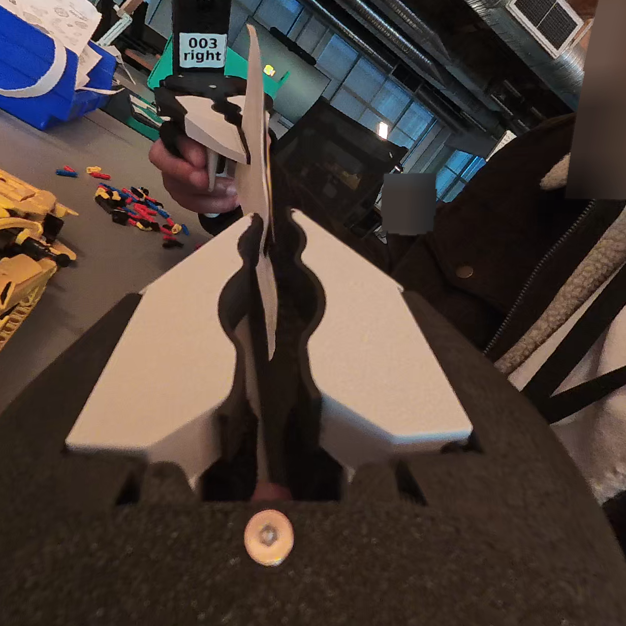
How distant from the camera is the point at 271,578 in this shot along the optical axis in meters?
0.051

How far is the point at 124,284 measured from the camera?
311mm

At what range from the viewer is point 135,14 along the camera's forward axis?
10.607 feet

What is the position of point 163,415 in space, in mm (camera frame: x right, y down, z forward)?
(-25, 16, 69)

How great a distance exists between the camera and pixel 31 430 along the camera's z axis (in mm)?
65

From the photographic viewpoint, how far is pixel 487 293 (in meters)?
0.360

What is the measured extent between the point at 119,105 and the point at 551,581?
96.5cm

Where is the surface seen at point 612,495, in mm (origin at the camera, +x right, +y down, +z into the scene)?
(161, 95, 258)

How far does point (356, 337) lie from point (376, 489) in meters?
0.030

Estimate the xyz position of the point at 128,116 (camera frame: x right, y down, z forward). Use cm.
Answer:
(-38.2, -41.0, 76.1)

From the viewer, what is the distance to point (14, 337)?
212mm

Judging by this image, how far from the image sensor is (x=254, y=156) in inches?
7.48

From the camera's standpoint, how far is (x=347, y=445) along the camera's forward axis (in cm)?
7.5

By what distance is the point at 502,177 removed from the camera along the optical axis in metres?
0.395
